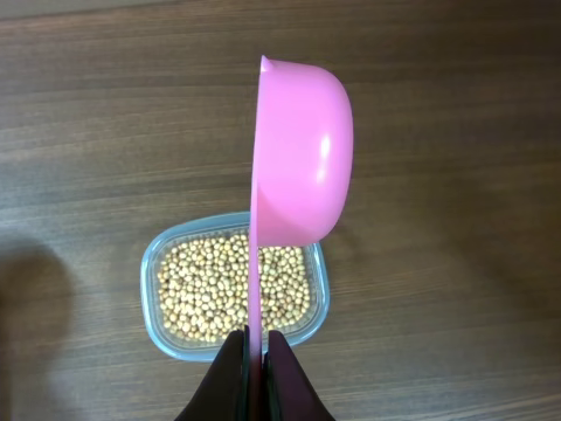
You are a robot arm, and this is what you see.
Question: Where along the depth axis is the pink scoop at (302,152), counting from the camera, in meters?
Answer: approx. 0.110 meters

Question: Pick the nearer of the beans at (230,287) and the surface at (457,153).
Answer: the beans at (230,287)

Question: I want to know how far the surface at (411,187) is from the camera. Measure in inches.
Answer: approx. 17.3 inches

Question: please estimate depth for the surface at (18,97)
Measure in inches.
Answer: approx. 16.2 inches

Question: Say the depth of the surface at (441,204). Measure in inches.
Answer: approx. 17.3 inches

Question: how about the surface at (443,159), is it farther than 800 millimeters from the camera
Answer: no

